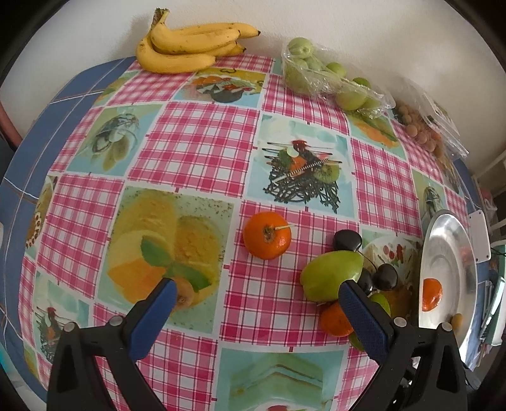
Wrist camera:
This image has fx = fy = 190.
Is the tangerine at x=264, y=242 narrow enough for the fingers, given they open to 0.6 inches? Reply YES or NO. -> NO.
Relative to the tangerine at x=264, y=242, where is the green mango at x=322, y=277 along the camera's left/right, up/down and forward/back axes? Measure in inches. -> Right 1.6 inches, down 1.0 inches, back 0.2 inches.
